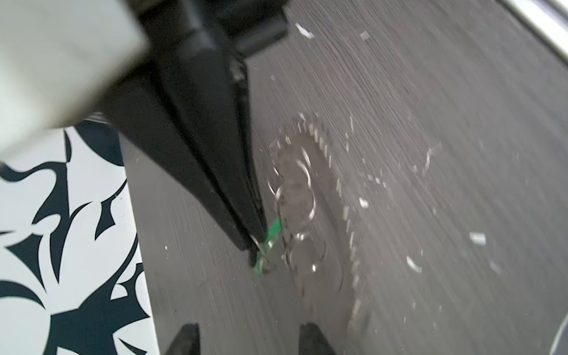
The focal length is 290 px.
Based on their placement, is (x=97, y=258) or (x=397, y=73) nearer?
(x=397, y=73)

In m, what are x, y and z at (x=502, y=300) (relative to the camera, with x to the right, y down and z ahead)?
(0.183, 0.099, 0.271)

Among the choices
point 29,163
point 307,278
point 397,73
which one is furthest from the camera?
point 29,163

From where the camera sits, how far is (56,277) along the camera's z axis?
0.517m

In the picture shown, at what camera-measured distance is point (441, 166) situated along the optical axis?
0.994ft

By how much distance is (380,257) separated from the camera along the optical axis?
328 mm

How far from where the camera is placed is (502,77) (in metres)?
0.282

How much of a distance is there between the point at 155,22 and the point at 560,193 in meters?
0.313

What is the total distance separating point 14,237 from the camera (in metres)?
0.496

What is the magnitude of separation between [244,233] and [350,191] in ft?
0.822

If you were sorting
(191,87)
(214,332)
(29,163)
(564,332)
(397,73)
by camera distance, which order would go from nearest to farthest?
(191,87) → (564,332) → (397,73) → (214,332) → (29,163)

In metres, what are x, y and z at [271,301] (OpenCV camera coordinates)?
(-0.019, 0.164, 0.406)

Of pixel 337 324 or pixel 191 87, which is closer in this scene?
pixel 191 87

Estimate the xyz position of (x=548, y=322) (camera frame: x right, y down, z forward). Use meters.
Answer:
(0.205, 0.107, 0.255)

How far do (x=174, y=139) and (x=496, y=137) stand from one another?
0.292 meters

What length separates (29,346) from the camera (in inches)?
17.39

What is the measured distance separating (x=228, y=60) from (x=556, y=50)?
29.8 centimetres

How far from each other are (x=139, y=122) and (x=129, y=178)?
2.298ft

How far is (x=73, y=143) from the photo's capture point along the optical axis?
677 mm

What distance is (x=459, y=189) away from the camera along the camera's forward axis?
29.3 cm

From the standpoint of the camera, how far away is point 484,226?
281mm

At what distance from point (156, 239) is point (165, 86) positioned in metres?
0.583

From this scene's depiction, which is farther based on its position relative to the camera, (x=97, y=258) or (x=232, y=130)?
(x=97, y=258)
